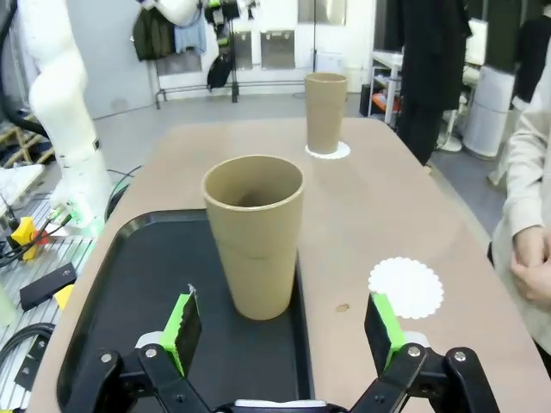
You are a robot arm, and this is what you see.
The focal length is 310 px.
Q: the spot at pixel (502, 21) or the spot at pixel (80, 296) nearer to camera
A: The spot at pixel (80, 296)
Q: Tell me how far into the scene the bare white doily coaster @ (405, 286) sits, measured from the camera.
A: About 0.36 m
Q: Let me know the depth of the spot at pixel (139, 27).
A: About 2.90 m
